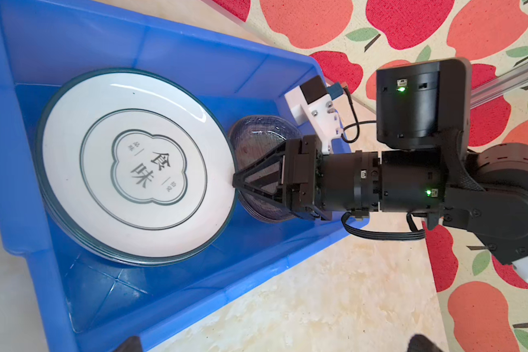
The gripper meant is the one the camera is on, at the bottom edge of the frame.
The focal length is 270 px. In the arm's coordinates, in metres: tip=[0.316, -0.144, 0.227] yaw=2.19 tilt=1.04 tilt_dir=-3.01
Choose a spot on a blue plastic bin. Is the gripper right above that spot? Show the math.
Blue plastic bin: pixel (33, 30)
Where the gripper would land: (161, 334)
Error right in the picture ≈ -0.117 m
Error up in the picture ≈ 0.192 m
Picture right, in the arm's axes = (cos(yaw), sin(yaw)) = (cos(2.19), sin(2.19)) = (-0.580, 0.814)
Picture up, in the arm's axes = (-sin(yaw), cos(yaw)) = (-0.814, -0.580)
Move = error right · picture right + error up · picture up = -0.117 · (-0.580, 0.814) + 0.192 · (-0.814, -0.580) = (-0.088, -0.207) m
Goal = tip + move = (0.316, -0.144) + (-0.088, -0.207) = (0.228, -0.351) m
Distance to move = √((-0.088)² + (-0.207)²) = 0.225 m
Lined up (within 0.02 m)? 0.225 ≥ 0.02, so no
